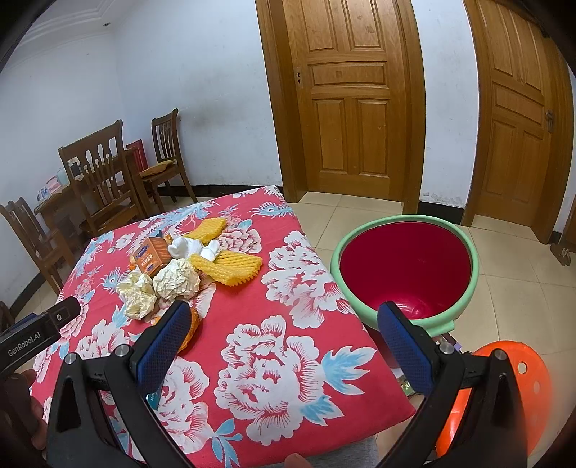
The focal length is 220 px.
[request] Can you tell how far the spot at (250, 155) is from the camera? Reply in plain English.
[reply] Around 5.3 feet.
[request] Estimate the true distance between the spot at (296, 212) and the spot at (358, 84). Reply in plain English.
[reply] They're about 3.4 feet apart.
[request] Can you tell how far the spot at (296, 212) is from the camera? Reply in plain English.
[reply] Estimated at 5.2 feet.
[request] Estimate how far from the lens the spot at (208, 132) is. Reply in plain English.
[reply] 5.3 feet.
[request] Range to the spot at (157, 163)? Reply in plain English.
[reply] Estimated at 6.5 feet.
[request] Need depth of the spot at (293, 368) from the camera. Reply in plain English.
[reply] Around 0.6 feet.
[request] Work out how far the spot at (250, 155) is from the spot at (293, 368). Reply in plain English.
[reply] Around 5.4 feet.
